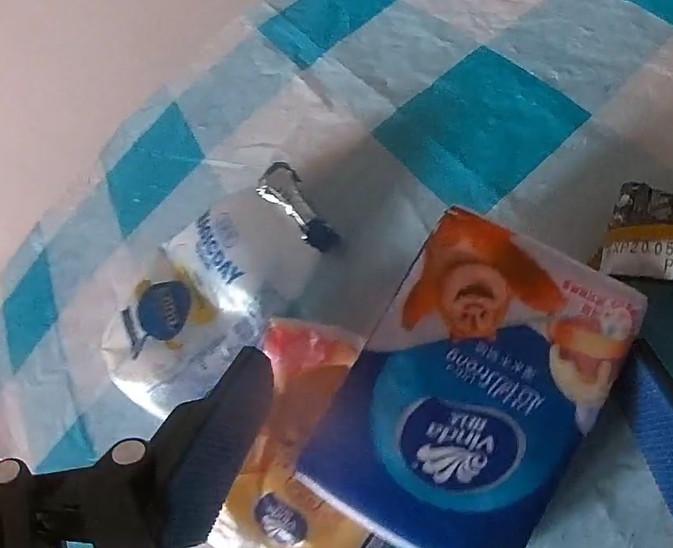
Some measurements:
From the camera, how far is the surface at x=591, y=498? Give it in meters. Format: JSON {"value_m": 0.10}
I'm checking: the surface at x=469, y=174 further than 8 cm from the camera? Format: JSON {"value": true}
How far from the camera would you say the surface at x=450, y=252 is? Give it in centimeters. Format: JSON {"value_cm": 11}
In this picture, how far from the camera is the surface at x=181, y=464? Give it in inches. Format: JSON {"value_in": 3}
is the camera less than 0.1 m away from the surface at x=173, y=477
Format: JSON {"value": true}
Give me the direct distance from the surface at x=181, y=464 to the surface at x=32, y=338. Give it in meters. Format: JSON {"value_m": 0.20}
